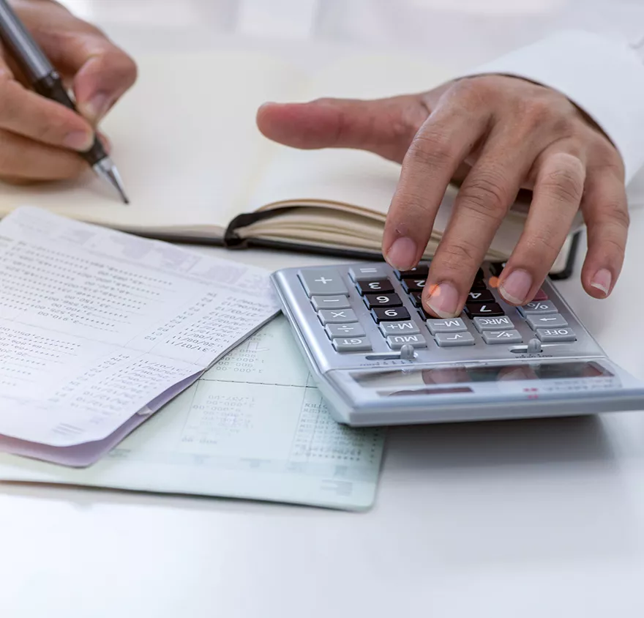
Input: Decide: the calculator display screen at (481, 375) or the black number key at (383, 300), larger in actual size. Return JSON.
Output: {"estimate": "calculator display screen"}
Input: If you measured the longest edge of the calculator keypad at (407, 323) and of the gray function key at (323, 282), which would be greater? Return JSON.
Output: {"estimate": "calculator keypad"}
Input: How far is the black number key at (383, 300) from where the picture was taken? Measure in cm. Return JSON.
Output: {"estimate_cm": 41.3}
